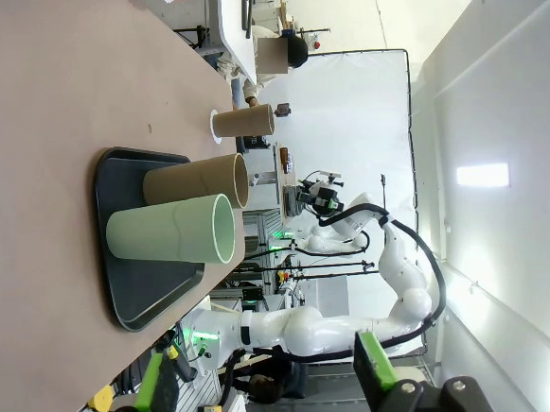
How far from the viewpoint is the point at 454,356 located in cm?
324.7

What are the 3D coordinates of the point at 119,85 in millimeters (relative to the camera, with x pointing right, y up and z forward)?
(-232, 184, 459)

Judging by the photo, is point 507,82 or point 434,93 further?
point 434,93

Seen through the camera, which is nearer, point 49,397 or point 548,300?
point 49,397

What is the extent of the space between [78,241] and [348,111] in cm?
341.9

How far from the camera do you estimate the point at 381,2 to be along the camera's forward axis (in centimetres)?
359.6

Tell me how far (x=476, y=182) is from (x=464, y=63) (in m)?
1.202

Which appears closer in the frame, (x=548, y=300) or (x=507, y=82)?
(x=548, y=300)

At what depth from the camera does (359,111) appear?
3.449 metres

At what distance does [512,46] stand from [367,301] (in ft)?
9.153

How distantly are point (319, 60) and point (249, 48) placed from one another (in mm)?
2188

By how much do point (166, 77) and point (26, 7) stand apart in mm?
375

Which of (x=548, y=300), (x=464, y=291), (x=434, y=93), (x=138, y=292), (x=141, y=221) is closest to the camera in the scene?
(x=141, y=221)

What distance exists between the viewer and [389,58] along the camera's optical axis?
132.14 inches

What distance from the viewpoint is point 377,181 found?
3.503 meters

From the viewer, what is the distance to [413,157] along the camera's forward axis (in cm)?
347.3

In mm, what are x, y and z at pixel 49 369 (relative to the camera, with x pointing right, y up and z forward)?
(-239, -171, 279)

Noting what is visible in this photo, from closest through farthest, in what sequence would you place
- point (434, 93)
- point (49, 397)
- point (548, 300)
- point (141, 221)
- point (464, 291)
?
point (49, 397) < point (141, 221) < point (548, 300) < point (464, 291) < point (434, 93)

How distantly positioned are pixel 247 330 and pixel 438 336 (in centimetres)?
364.7

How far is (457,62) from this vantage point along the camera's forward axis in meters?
3.009

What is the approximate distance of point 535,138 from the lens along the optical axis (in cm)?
196.9

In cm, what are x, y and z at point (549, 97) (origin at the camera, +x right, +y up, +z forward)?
(188.5, 76.6, 173.4)

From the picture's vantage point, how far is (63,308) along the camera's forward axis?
321 mm
